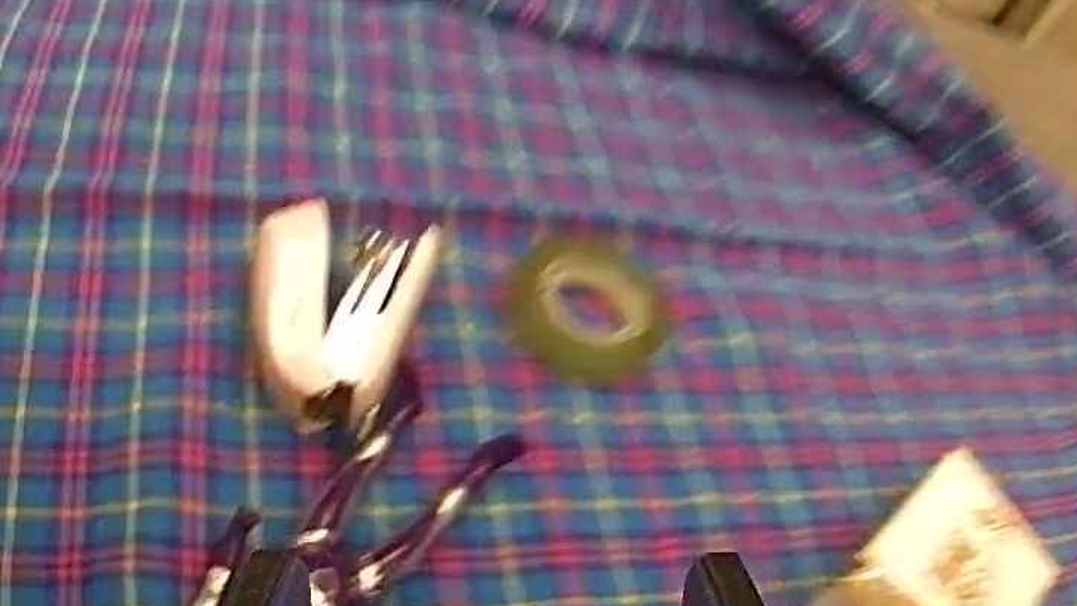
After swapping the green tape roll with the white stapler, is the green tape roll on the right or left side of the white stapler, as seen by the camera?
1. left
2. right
1
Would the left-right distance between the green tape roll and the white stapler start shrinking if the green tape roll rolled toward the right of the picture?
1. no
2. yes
1
